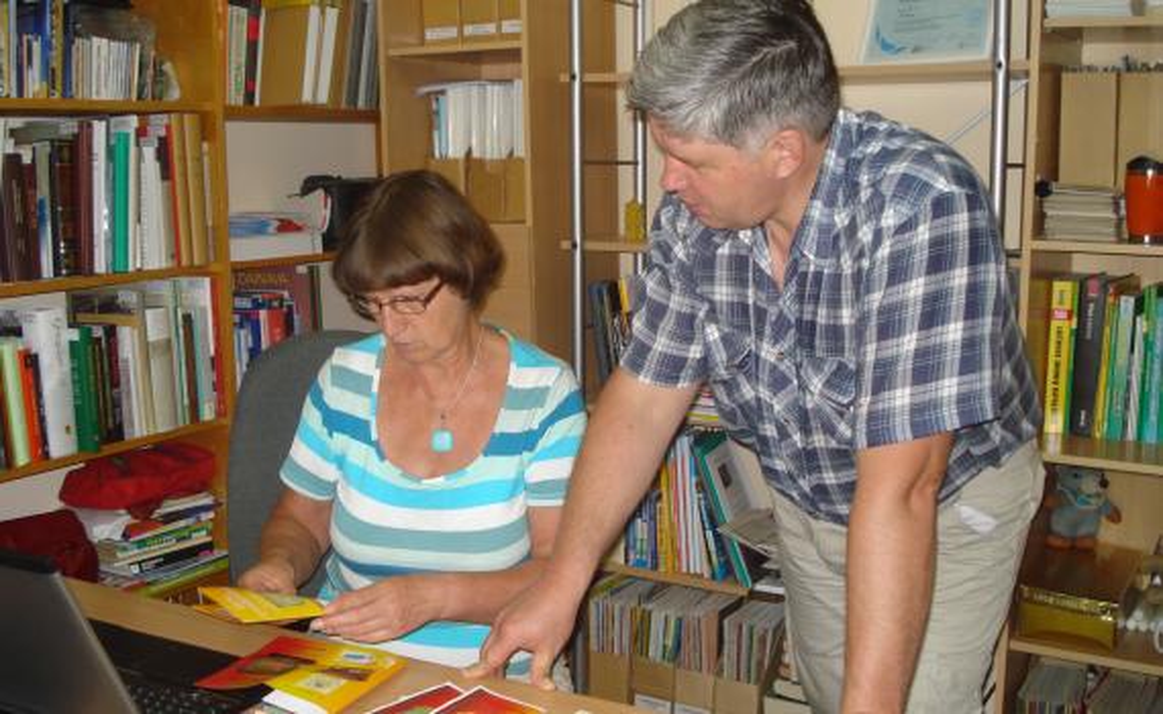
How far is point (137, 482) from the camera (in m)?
2.705
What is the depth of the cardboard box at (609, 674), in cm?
292.6
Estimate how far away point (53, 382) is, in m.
2.502
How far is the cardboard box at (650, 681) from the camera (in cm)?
287.3
